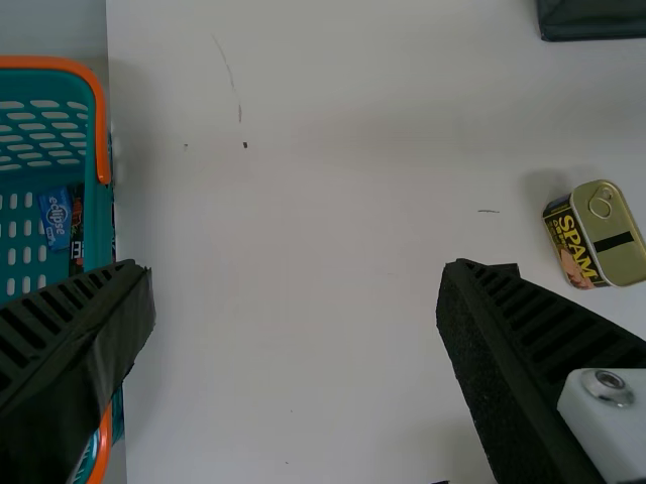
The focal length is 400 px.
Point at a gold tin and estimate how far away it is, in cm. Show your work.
Location: (598, 241)
Edge pixels: (577, 188), (615, 285)
Size in pixels = sqrt((615 - 577)^2 + (285 - 188)^2) = 104 px
Actual size: about 9.4 cm
Distance = focal length * actual size / size in pixels = 400 * 9.4 / 104 = 36.2 cm
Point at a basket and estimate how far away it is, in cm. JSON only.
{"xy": [52, 103], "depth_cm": 38.6}
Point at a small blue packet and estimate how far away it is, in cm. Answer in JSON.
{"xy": [55, 202], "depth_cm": 47.7}
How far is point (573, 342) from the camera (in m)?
0.08
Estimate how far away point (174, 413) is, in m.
0.34
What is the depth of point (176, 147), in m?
0.39
